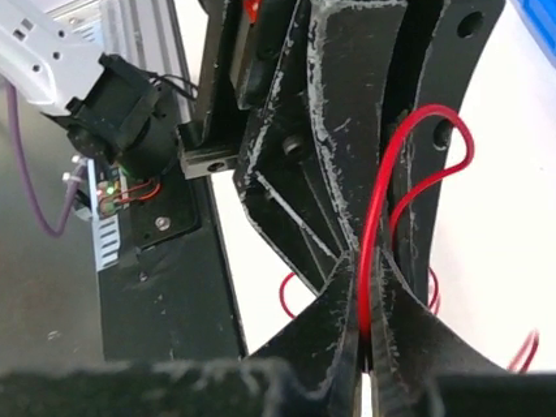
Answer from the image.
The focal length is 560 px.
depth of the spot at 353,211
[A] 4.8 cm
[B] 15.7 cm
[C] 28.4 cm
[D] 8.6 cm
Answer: [B]
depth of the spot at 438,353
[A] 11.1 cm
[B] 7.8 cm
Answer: [B]
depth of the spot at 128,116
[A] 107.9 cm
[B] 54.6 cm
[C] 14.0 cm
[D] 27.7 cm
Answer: [B]
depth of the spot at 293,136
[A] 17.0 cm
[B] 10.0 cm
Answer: [A]
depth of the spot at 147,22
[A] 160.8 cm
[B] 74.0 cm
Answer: [B]
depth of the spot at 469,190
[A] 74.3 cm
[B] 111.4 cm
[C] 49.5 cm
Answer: [C]
